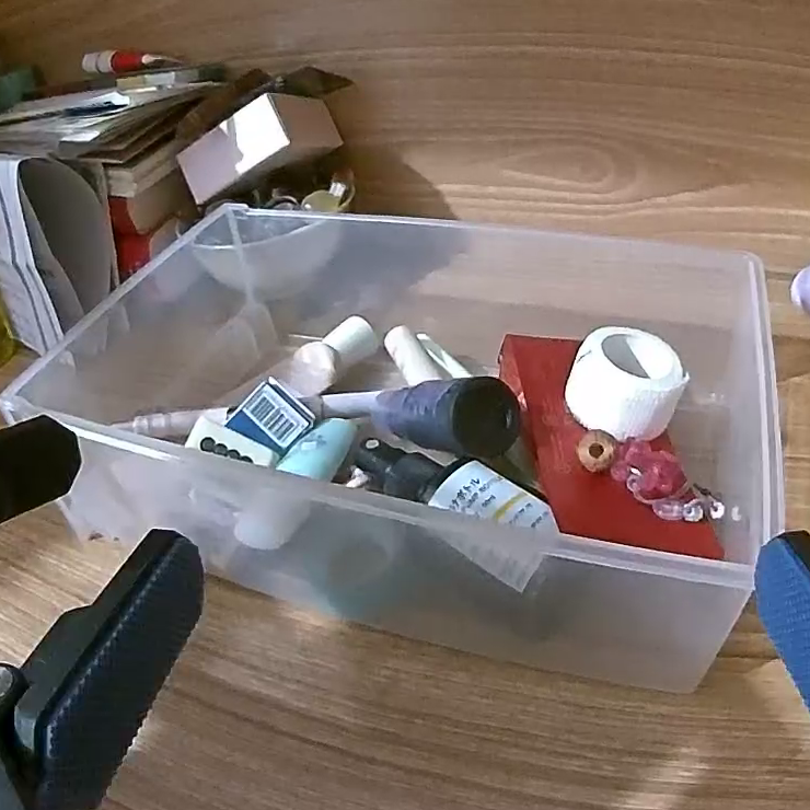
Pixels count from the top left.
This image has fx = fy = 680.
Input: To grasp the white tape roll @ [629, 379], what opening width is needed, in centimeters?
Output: 3.9 cm.
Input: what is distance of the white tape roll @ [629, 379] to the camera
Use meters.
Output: 0.222 m.
